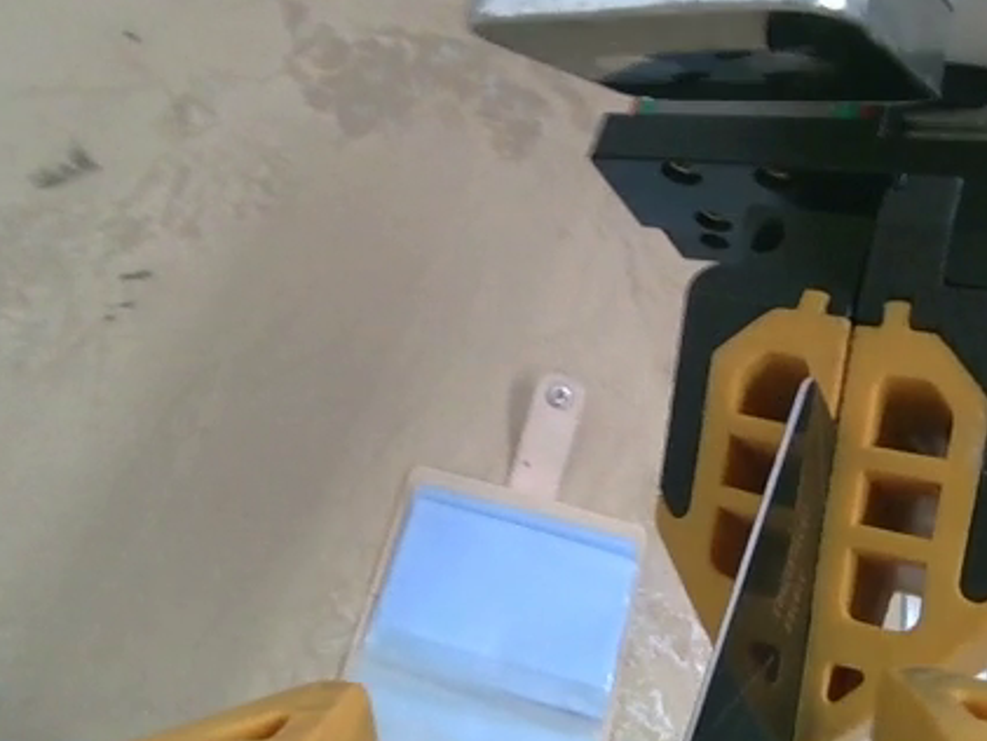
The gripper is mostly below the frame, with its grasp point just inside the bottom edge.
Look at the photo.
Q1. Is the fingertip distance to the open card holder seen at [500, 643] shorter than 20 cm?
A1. No.

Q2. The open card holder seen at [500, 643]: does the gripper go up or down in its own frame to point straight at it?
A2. Down.

